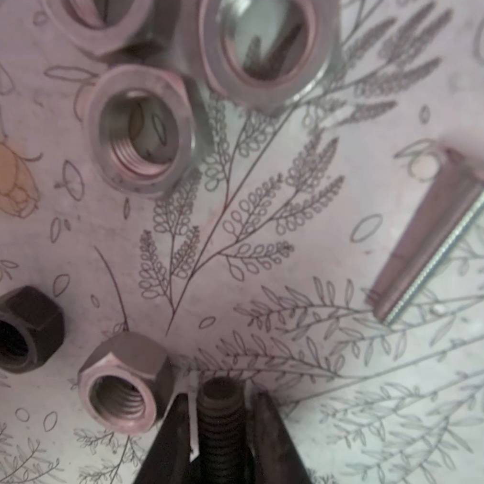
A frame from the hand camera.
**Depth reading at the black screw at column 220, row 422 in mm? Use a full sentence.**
From the viewpoint of this photo, the black screw at column 220, row 422 is 78 millimeters away.

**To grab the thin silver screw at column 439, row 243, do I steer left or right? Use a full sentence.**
To grasp the thin silver screw at column 439, row 243, the jaws have to slide right.

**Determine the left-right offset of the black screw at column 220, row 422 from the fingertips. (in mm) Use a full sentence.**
The lateral move that lines the hand up with the black screw at column 220, row 422 is 2 millimeters left.

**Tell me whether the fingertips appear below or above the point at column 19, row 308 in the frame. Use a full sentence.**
The fingertips appear below the point at column 19, row 308 in the frame.

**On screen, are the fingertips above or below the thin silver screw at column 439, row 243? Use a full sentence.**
In the image, the fingertips are below the thin silver screw at column 439, row 243.

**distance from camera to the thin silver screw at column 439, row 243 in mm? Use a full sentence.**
The thin silver screw at column 439, row 243 sits 69 millimeters from the camera.

